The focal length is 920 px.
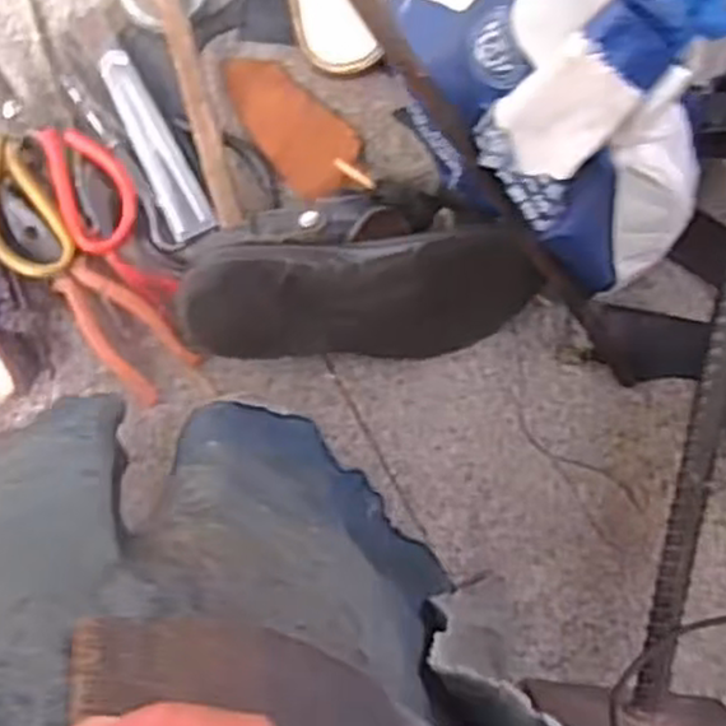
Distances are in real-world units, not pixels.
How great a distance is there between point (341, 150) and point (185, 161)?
4.36 inches

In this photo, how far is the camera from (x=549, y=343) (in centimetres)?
67.4

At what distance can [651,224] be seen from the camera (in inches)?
21.23

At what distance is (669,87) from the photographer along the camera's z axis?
0.435 meters

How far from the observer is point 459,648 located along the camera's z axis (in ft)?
2.175

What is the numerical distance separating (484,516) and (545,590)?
0.228ft

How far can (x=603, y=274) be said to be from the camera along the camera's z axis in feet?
1.885

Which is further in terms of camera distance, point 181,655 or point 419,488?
point 419,488

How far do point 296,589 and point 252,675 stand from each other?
0.082m

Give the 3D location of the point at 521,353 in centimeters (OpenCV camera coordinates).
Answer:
(11.5, -0.8, 67.3)

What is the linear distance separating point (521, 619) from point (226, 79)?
0.438m

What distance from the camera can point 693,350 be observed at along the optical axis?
0.669 meters

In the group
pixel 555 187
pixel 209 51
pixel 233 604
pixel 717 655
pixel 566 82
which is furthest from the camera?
pixel 717 655

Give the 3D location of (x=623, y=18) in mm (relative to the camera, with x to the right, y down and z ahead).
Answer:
(114, -151, 396)

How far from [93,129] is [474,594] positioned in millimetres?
418

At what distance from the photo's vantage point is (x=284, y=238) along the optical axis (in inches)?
23.25

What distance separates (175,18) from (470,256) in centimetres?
25.4

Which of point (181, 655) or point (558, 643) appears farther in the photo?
point (558, 643)

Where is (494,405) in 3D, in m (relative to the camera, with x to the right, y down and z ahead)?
(0.095, 0.030, 0.672)

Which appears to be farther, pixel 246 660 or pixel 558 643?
pixel 558 643

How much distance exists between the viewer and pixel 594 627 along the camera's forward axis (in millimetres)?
682

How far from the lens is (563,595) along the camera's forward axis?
2.229ft

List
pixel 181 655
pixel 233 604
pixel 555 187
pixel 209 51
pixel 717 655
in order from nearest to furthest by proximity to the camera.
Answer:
pixel 181 655 < pixel 233 604 < pixel 555 187 < pixel 209 51 < pixel 717 655
